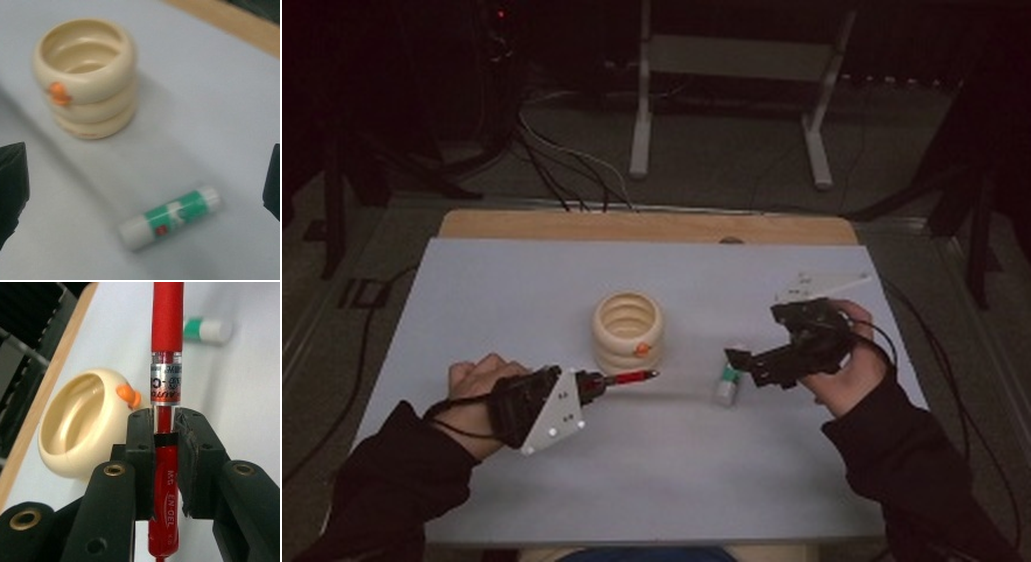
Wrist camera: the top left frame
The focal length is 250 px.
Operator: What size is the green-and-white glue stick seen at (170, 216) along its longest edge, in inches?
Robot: 3.8 inches.
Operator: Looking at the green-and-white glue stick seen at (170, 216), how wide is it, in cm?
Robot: 2.4 centimeters.
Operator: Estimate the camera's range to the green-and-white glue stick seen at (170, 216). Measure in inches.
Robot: 8.9 inches.
